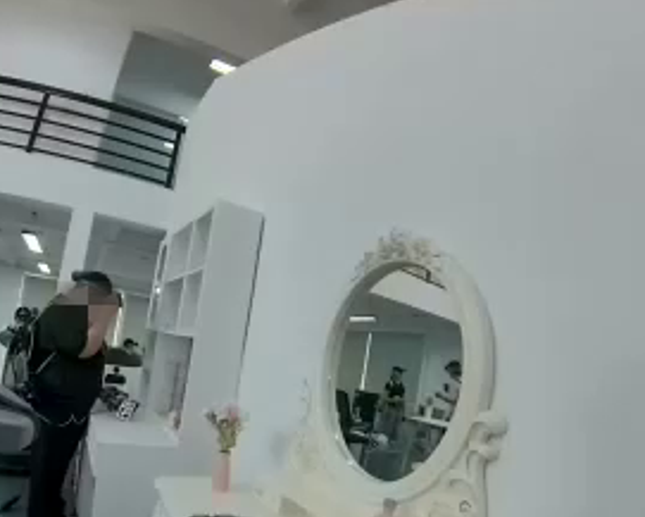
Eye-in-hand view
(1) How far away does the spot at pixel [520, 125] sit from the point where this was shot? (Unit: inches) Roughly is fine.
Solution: 32 inches
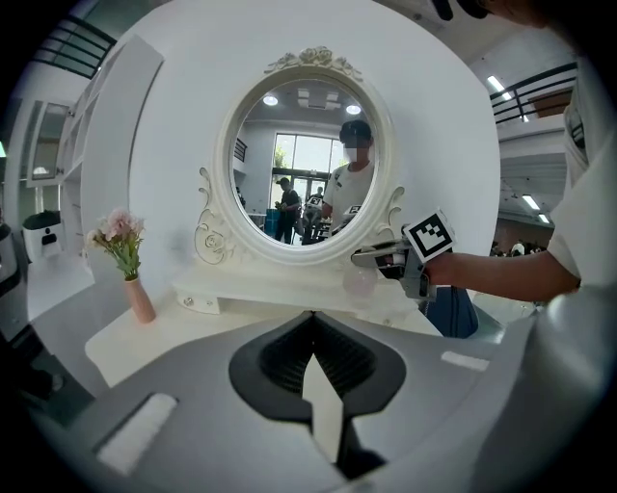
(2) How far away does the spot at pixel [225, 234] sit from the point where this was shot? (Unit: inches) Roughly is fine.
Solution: 16 inches
